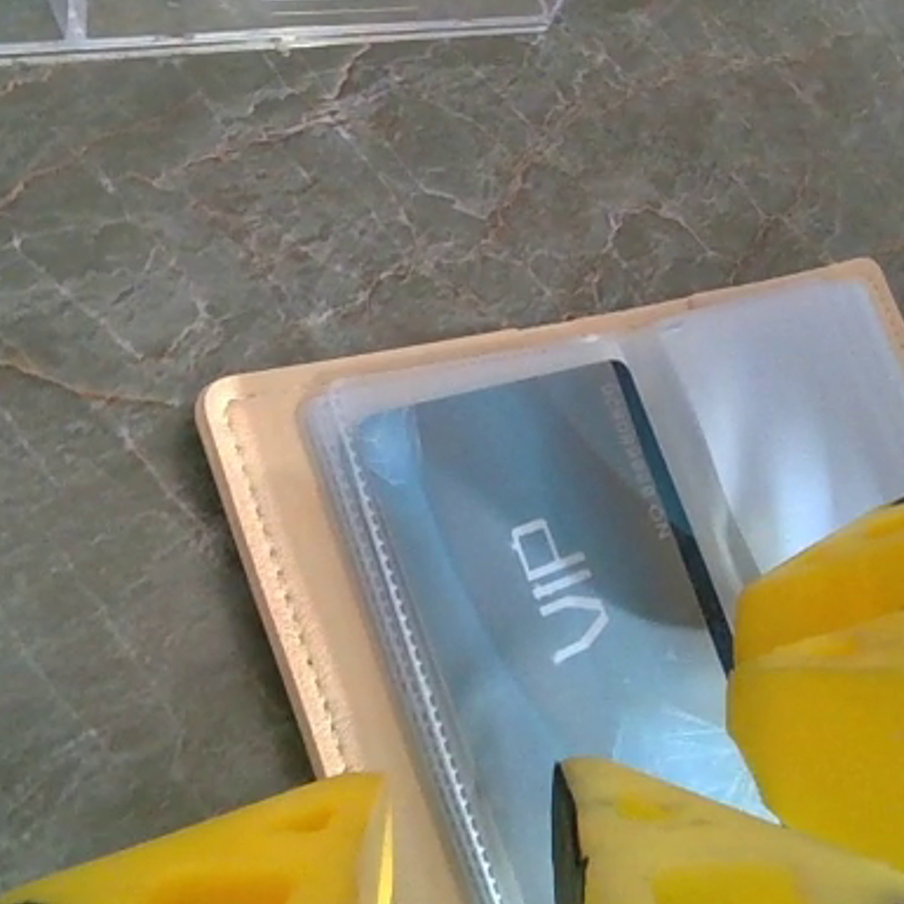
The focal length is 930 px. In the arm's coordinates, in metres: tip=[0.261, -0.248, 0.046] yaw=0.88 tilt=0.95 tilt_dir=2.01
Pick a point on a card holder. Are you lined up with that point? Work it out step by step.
Card holder: at (266, 520)
Going straight down, the gripper lands at: (340, 817)
Offset right in the image ≈ -0.014 m
Offset up in the image ≈ 0.038 m
Image right, in the arm's axes = (cos(yaw), sin(yaw)) = (cos(0.88), sin(0.88)) = (0.637, 0.771)
Image up, in the arm's axes = (-sin(yaw), cos(yaw)) = (-0.771, 0.637)
Move = offset right * image right + offset up * image up = -0.014 * (0.637, 0.771) + 0.038 * (-0.771, 0.637) = (-0.038, 0.013) m
Target = tip + move = (0.261, -0.248) + (-0.038, 0.013) = (0.223, -0.235) m
Length of the move = sqrt((-0.038)^2 + 0.013^2) = 0.040 m
Lined up (within 0.02 m)? 0.040 >= 0.02, so no
